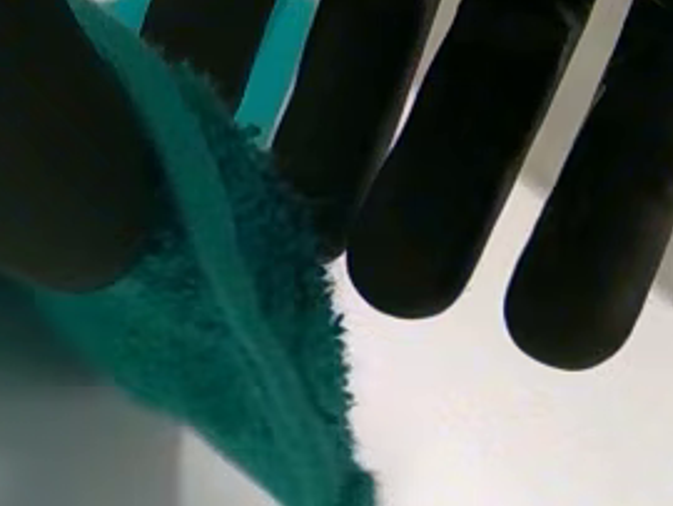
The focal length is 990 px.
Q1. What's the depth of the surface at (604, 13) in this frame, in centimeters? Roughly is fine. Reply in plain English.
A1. I'd say 63 cm.

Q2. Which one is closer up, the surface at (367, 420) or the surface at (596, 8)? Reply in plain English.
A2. The surface at (367, 420) is closer.

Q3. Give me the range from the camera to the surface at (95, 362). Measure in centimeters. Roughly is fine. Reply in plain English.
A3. Estimated at 27 cm.

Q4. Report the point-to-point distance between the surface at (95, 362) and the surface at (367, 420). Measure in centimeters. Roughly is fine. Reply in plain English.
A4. Around 12 cm, point to point.

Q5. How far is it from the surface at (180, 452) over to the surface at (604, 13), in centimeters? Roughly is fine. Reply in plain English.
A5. My estimate is 46 cm.

